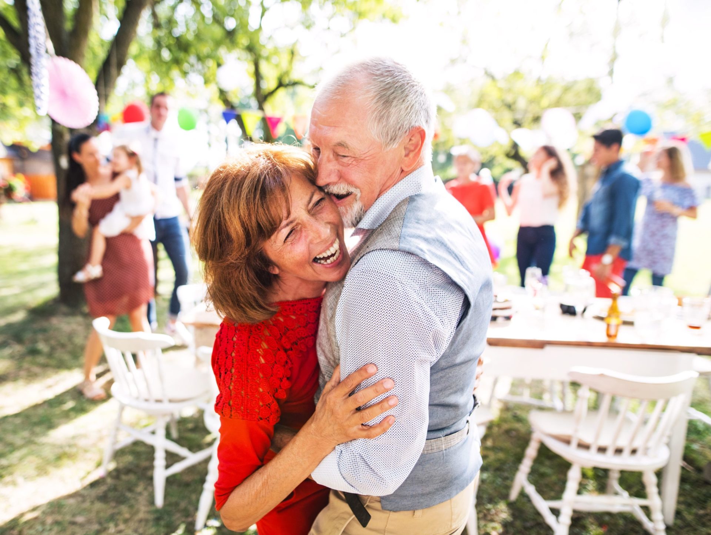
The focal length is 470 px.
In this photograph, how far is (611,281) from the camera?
4.10m

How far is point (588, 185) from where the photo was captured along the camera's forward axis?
1084 cm

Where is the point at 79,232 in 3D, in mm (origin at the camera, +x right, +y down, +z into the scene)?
(-2305, -294, 3947)

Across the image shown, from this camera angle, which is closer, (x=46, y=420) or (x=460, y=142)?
(x=46, y=420)

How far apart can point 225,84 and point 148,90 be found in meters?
4.08

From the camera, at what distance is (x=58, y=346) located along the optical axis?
4.93 metres

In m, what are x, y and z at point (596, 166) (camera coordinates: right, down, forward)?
(2.21, -0.93, 4.34)

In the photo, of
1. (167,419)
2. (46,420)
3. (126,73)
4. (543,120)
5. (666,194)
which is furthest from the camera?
(126,73)

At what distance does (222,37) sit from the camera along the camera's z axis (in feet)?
27.1

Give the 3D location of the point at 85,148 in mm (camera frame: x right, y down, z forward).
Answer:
(-2226, -980, 3896)

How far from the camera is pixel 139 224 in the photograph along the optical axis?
3975mm

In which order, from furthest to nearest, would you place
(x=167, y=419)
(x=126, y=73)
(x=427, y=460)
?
(x=126, y=73)
(x=167, y=419)
(x=427, y=460)

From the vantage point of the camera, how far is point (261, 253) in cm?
124

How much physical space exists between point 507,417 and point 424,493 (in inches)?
108

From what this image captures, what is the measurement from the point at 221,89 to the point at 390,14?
380 centimetres

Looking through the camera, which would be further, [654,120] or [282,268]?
[654,120]

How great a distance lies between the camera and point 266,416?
1117mm

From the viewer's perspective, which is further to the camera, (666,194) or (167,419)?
(666,194)

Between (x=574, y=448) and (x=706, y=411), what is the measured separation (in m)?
2.38

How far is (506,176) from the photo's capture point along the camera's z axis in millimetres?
6988

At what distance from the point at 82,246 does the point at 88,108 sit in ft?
9.28

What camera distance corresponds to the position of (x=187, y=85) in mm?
10188

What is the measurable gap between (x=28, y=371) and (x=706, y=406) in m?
5.92
